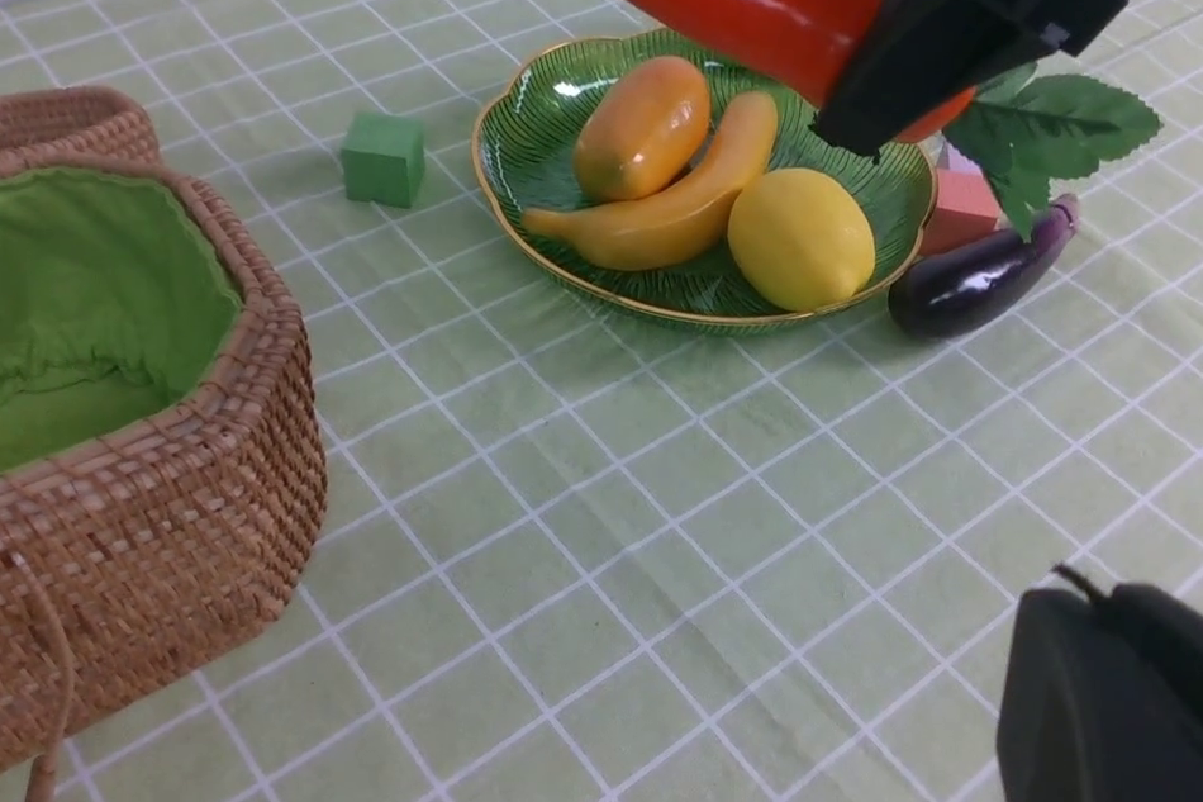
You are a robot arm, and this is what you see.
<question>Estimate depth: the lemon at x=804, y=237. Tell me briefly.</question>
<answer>The lemon at x=804, y=237 is at a depth of 54.6 cm.</answer>
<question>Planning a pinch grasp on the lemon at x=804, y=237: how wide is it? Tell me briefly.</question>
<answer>To fit around the lemon at x=804, y=237, the fingers should spread 6.4 cm.</answer>
